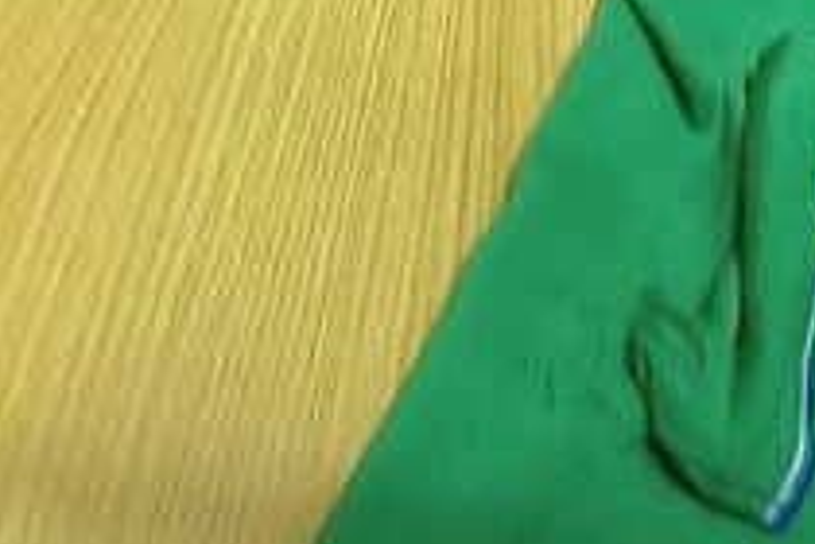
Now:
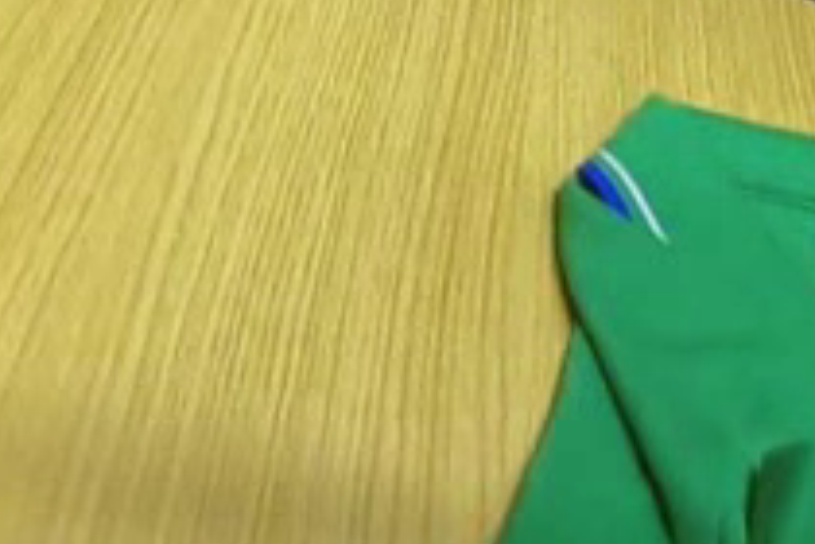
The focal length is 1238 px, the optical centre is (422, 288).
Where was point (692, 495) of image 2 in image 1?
[699, 73]
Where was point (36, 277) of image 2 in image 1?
out of view
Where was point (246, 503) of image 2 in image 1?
[361, 72]
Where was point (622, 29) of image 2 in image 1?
out of view
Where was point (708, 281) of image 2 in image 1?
out of view
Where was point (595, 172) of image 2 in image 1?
out of view
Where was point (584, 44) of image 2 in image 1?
out of view
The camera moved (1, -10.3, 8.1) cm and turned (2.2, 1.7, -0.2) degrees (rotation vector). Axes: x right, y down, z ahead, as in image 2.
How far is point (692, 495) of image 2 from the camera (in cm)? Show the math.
Same point in image 1: (699, 73)
Lens distortion: too large to triangulate
Depth by eye ≈ 26.1 cm
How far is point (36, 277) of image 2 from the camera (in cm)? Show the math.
Same point in image 1: out of view, so can't triangulate
Depth by eye ≈ 27.7 cm
